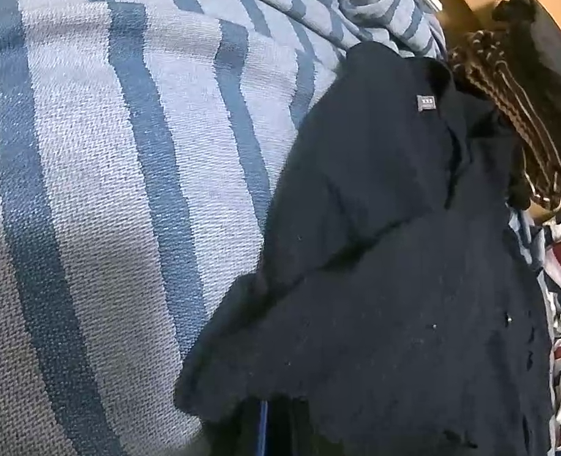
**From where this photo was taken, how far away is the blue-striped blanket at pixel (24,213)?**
83 millimeters

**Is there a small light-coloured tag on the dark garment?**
Yes, there is.

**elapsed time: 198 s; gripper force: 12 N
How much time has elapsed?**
198 s

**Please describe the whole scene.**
A dark, nearly black garment is spread over a striped cloth in blue and pale grey. Brown patterned fabric and a dark item sit in the upper right corner, and more patterned fabric shows along the right edge. Part of a dark object with a thin blue line is visible at the bottom.

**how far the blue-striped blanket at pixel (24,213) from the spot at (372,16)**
282 millimeters

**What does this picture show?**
A dark garment lies on a blue and pale striped cloth, with some other fabric at the right edge.

